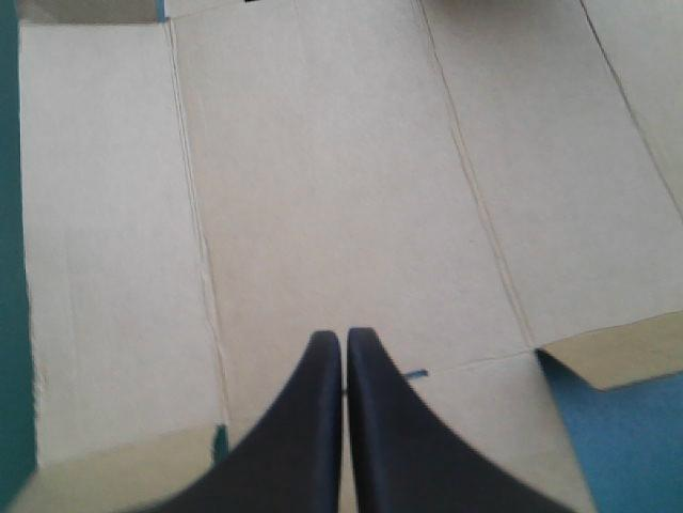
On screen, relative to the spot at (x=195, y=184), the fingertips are lower.
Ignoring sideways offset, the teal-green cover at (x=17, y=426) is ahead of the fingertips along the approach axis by 15.0 centimeters.
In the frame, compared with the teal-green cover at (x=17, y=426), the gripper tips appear higher.
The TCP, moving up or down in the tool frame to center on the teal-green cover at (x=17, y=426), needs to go 14.5 centimeters down.
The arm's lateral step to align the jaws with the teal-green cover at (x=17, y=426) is 18.6 centimeters left.
